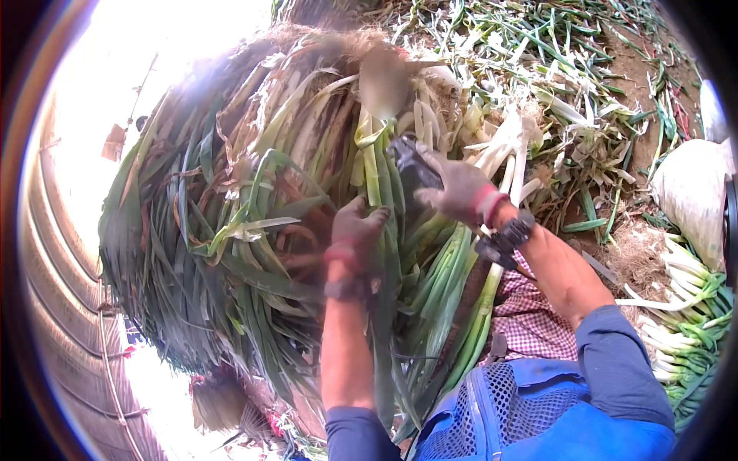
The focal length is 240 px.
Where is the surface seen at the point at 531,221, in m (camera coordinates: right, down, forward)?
(0.185, -0.016, 0.256)

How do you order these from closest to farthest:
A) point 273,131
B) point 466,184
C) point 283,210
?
point 466,184 < point 273,131 < point 283,210

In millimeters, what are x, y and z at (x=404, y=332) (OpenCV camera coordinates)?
(41, 206, 462)

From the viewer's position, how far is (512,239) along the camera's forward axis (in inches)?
10.73

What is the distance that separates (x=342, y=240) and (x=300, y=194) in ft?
0.549

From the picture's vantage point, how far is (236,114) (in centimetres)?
39.4

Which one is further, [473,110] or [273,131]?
[473,110]

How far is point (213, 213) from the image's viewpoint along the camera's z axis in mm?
371

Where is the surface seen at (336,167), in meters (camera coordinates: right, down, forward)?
(-0.109, -0.150, 0.514)

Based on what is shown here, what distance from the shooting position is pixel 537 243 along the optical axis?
0.841 feet

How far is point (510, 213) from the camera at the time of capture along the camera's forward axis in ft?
0.893

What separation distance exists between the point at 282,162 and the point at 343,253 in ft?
0.609

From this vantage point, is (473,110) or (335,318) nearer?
(335,318)

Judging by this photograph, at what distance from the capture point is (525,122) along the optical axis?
1.429 ft

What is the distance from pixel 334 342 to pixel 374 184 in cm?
27.1

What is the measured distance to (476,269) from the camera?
45.2 cm

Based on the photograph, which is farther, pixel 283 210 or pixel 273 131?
pixel 283 210

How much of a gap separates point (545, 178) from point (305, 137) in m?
0.554

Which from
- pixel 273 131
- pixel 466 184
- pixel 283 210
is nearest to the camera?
pixel 466 184

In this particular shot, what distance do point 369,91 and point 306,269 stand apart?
1.297 ft

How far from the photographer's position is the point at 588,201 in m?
0.616

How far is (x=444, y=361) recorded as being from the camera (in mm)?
412

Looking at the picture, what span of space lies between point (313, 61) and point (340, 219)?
39.0 centimetres
